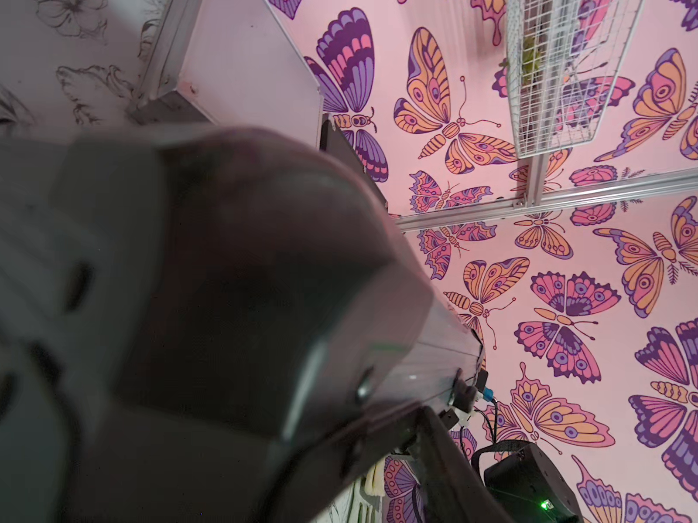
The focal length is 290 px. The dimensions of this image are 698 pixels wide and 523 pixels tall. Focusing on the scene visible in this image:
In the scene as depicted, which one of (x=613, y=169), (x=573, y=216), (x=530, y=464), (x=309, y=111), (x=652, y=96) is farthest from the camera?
(x=573, y=216)

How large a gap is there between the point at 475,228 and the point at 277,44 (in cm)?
67.6

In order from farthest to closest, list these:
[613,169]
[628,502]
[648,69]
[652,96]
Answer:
[613,169] > [628,502] > [652,96] > [648,69]

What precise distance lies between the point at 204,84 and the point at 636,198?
2.967 ft

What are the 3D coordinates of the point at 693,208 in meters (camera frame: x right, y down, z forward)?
(0.757, -0.109, 0.610)

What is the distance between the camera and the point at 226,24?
0.917 feet

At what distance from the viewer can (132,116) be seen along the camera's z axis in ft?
0.848

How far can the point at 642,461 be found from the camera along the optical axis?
53.4 cm

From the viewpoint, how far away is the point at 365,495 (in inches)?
22.18

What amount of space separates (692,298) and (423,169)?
60.2 centimetres

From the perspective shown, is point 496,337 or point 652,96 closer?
point 652,96

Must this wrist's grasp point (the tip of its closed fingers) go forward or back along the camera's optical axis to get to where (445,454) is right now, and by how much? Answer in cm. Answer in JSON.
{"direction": "back", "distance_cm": 2.4}

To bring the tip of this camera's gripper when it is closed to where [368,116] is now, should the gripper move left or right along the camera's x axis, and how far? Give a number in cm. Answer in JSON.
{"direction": "right", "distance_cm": 3.5}

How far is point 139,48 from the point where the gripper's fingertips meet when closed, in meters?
0.345

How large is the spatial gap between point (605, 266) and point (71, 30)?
0.925m

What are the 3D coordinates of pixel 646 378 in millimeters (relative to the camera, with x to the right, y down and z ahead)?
(595, 219, 565)

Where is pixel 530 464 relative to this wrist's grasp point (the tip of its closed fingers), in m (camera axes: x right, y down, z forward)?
(0.174, 0.137, 0.187)

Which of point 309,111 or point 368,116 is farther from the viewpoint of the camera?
point 368,116

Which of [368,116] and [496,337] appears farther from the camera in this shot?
[496,337]

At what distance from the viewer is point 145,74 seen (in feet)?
0.889

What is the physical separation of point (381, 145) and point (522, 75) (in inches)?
11.31

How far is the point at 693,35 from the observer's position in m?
0.388

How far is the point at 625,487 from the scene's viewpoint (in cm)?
53.4

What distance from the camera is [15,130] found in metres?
0.196

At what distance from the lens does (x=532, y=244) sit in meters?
0.744

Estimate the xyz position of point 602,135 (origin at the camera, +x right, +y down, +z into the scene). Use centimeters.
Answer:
(49.5, -23.1, 54.7)

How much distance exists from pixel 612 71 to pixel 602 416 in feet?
1.962
